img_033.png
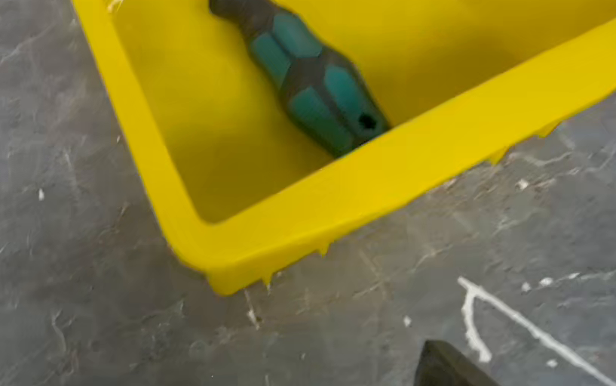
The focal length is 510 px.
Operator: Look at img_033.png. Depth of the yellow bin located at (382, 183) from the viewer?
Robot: 13.9 cm.
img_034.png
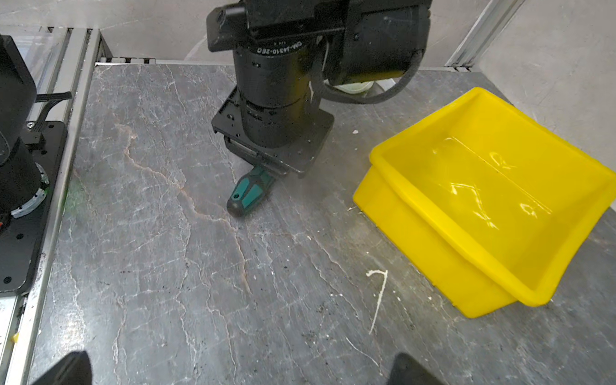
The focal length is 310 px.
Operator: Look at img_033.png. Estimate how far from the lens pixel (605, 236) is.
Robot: 22.4 cm.
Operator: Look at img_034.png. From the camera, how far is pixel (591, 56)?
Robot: 54.9 cm.
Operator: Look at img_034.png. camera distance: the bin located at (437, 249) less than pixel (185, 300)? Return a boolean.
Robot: False
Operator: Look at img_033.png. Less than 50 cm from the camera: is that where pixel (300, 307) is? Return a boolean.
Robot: True
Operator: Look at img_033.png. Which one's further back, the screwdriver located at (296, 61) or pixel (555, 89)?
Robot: The screwdriver located at (296, 61).
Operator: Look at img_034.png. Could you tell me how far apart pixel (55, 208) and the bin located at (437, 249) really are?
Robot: 38.7 cm.
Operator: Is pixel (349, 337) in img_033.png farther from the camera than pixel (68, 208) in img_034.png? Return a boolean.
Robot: False
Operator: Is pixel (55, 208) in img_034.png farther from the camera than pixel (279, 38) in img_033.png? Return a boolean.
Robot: True
